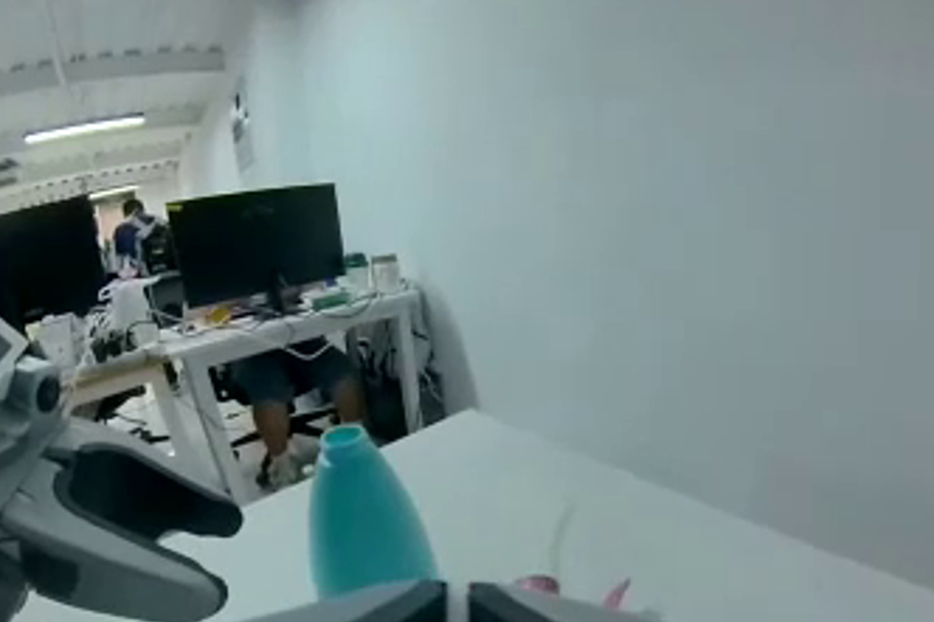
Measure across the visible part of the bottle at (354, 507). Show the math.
Physical size ≈ 5.7 cm
Opposite edges: (309, 515), (409, 498)
Size in the image = √((409 - 309)² + (515 - 498)²) = 101 px
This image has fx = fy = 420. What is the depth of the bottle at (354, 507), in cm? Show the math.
Depth = focal length · physical size / size in the image = 420 · 5.7 / 101 = 23.7 cm
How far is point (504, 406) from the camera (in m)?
1.606
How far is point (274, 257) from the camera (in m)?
1.437
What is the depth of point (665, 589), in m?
0.276
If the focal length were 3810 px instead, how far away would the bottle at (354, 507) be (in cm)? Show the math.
Depth = focal length · physical size / size in the image = 3810 · 5.7 / 101 = 215.0 cm
